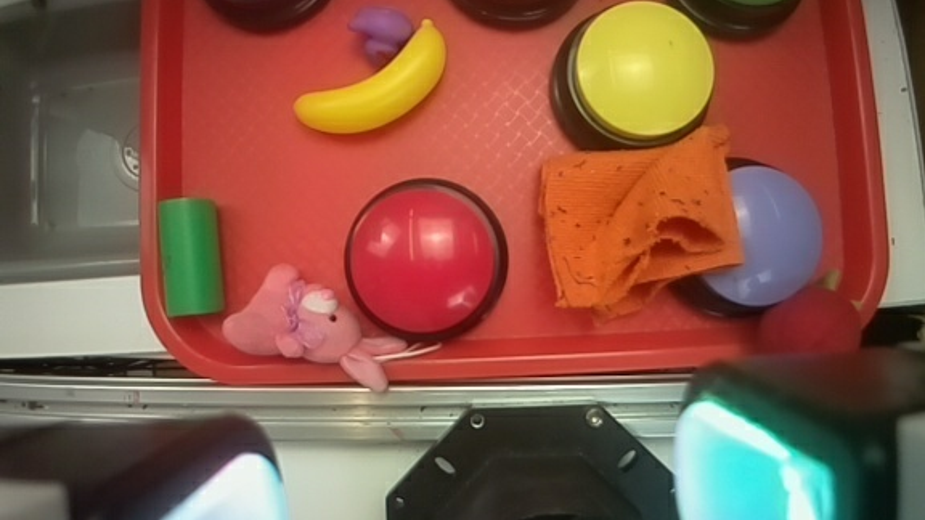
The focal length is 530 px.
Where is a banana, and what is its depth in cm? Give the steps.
Pixel: (370, 105)
Endpoints: (315, 128), (445, 48)
Apparent size = sqrt((445 - 315)^2 + (128 - 48)^2) = 153 px
True size: about 8.1 cm
Depth = focal length * true size / apparent size = 530 * 8.1 / 153 = 28.1 cm
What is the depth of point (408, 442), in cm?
28.1
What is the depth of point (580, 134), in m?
0.281
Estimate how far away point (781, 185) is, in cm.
26.1
